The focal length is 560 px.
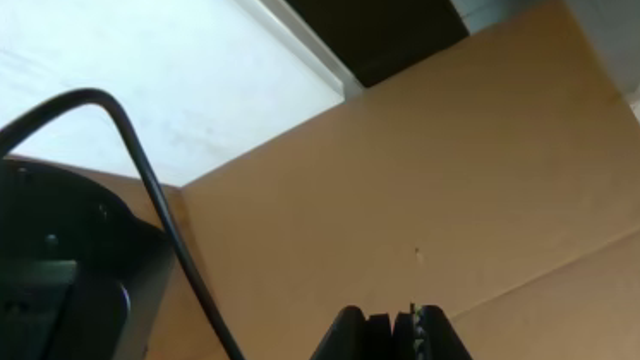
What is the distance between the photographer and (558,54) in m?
0.85

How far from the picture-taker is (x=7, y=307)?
162 millimetres

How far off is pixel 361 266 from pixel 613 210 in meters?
0.41

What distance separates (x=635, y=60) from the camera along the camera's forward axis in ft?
7.40

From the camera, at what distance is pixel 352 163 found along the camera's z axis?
96.3cm

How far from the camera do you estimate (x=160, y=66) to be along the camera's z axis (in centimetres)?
68.2

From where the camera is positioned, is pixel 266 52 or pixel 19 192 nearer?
pixel 19 192

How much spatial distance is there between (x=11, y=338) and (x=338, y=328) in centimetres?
11.9

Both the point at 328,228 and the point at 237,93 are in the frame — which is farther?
the point at 328,228

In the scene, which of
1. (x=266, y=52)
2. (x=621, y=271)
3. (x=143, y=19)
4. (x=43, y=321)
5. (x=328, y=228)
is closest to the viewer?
(x=43, y=321)

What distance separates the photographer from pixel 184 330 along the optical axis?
0.91 metres

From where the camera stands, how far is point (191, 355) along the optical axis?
898 mm

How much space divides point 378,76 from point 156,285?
820mm

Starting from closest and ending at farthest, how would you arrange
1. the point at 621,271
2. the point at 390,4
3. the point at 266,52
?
the point at 266,52 → the point at 621,271 → the point at 390,4

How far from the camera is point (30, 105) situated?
2.159 feet

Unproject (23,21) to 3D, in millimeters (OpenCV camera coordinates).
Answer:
(-267, -145, 532)

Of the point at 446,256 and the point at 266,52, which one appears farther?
the point at 446,256

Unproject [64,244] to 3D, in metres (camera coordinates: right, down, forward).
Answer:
(-0.073, 0.018, 0.173)

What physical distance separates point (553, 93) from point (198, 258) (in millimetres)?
681

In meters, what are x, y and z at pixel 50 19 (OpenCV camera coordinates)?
(-0.249, -0.150, 0.542)

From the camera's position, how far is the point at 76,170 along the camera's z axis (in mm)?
845

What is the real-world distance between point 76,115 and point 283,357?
0.51 m

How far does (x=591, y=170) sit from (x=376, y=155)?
34.7 cm
